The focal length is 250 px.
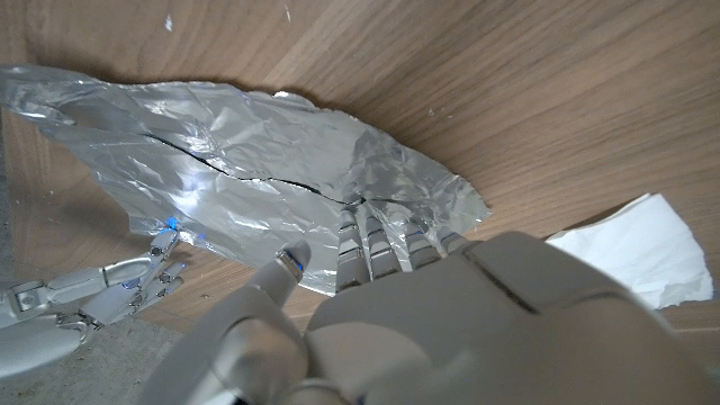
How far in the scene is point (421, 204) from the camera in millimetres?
172

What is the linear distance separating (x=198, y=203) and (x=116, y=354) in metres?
0.819

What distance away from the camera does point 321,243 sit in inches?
8.43

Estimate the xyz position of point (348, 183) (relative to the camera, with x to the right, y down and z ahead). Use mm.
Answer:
(-4, -16, 169)

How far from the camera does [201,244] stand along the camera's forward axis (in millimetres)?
262

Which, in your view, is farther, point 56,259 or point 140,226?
point 56,259

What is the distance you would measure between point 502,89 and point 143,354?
1.036 metres

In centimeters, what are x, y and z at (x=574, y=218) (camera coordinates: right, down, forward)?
(14.4, 0.6, 16.4)

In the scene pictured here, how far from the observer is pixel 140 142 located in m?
0.176

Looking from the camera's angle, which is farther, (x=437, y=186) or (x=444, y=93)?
(x=437, y=186)

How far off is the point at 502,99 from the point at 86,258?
502 millimetres

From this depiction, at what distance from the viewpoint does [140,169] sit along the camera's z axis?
0.632 ft

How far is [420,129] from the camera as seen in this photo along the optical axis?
133 millimetres

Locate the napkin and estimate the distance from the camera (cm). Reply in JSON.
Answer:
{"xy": [630, 248], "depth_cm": 16.8}

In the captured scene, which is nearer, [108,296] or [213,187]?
[213,187]

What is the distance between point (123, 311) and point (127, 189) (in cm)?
11.8

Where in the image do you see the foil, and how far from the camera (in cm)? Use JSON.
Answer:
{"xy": [249, 192], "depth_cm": 19.5}

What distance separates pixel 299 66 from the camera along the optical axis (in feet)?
0.390

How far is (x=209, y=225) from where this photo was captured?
0.230 meters
